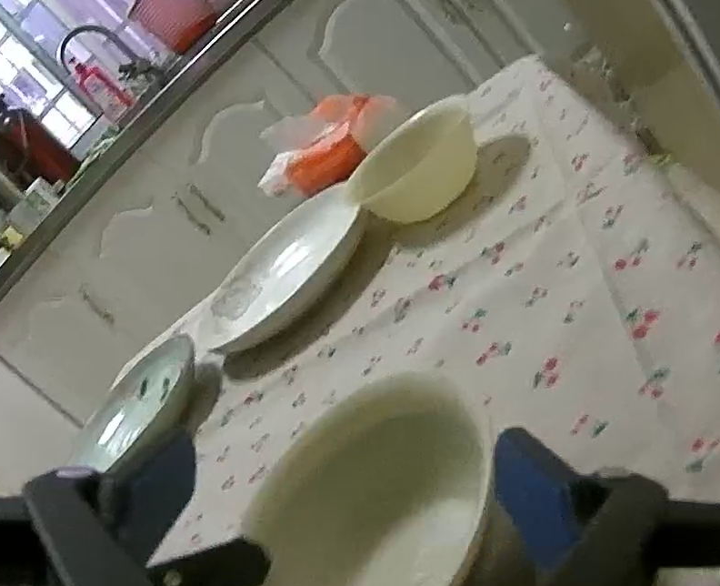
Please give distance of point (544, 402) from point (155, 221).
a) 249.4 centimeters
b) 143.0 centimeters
b)
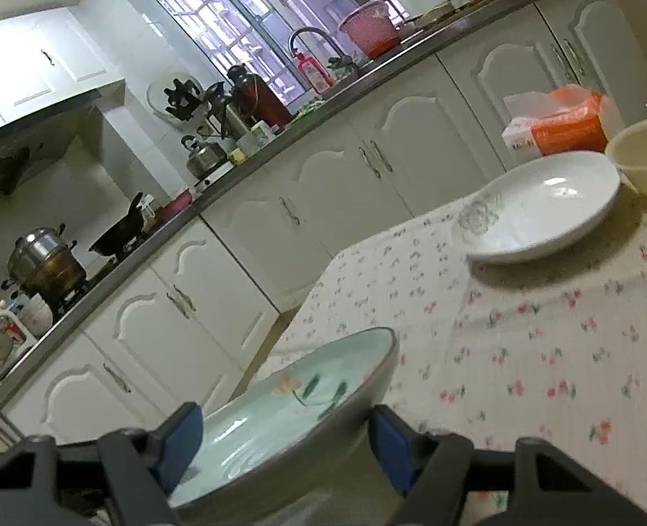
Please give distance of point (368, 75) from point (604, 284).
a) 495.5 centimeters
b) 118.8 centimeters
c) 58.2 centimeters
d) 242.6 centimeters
b)
